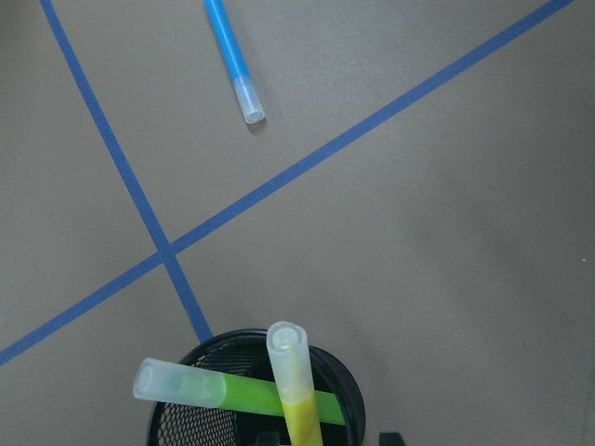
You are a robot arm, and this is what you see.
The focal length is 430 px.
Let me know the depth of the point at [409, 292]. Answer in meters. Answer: Estimated at 0.271m.
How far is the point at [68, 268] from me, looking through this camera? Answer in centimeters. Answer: Roughly 32.8cm from the viewpoint.
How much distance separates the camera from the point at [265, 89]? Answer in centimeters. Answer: About 33.8cm.
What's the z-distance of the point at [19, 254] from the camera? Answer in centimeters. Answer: The depth is 34.1cm.
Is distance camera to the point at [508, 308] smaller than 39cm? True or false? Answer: True.
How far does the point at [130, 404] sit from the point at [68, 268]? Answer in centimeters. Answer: Estimated: 11.4cm.
